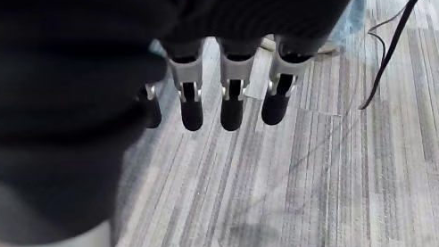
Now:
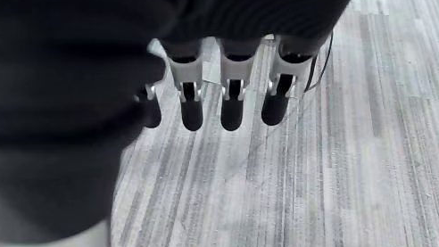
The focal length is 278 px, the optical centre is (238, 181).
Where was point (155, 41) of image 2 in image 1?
on the gripper
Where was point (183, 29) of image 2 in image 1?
on the gripper
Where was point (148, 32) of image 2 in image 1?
on the gripper
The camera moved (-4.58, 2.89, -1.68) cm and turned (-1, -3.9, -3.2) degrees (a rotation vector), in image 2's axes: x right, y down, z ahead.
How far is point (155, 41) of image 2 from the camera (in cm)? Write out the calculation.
Same point in image 1: it moves with the camera, so can't triangulate
Depth by eye: about 9.4 cm
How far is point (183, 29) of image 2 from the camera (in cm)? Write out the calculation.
Same point in image 1: it moves with the camera, so can't triangulate
Depth by eye: about 8.2 cm
